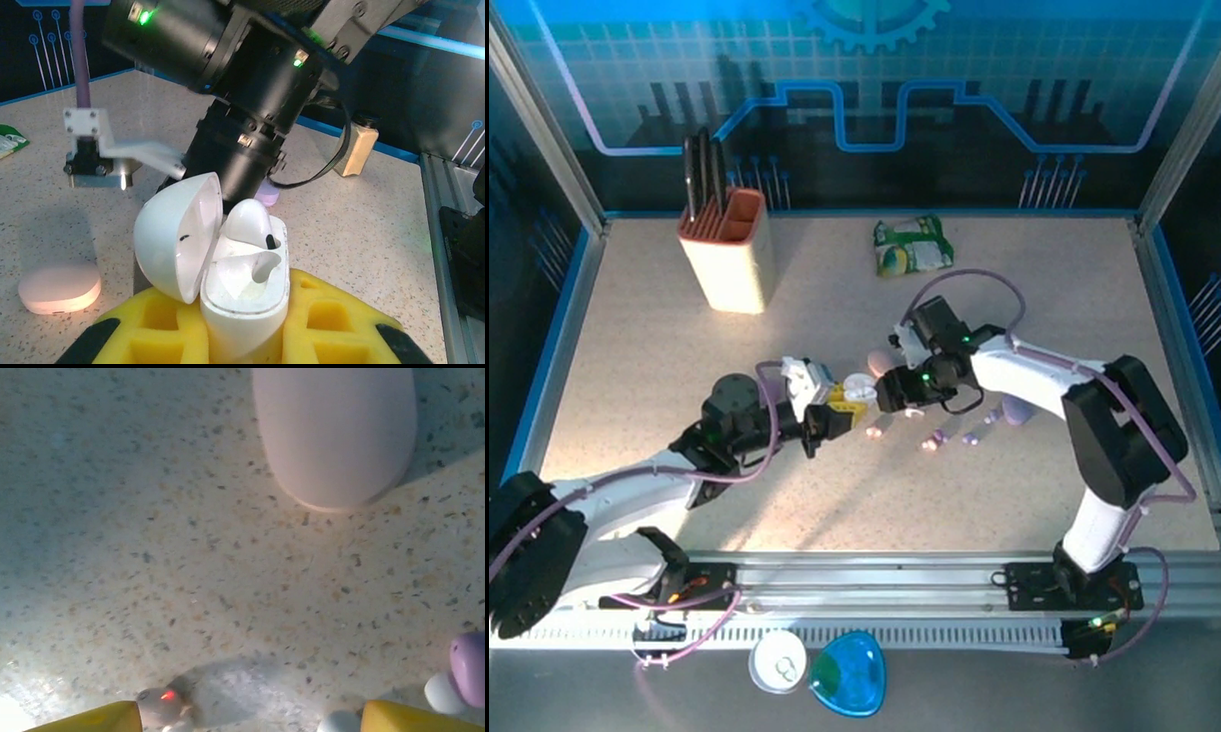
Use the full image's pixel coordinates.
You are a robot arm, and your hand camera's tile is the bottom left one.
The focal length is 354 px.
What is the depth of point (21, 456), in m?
0.17
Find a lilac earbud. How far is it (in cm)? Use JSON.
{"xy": [481, 670], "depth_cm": 9.5}
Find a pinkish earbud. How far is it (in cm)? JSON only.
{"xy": [165, 706], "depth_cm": 13.9}
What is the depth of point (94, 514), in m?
0.16
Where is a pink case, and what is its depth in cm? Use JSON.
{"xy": [333, 430], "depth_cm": 9.1}
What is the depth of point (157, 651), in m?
0.15
